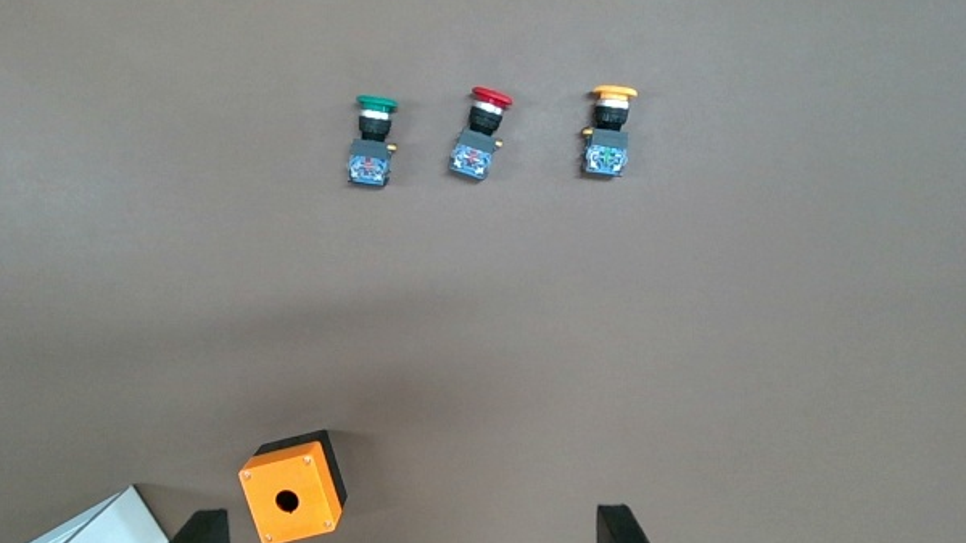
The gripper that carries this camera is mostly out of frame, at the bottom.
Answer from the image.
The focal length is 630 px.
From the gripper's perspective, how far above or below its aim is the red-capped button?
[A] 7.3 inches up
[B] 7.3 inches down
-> A
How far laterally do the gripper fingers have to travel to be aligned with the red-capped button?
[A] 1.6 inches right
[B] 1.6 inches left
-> A
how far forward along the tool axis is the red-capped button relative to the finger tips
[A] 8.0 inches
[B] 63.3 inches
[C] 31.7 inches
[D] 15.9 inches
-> D
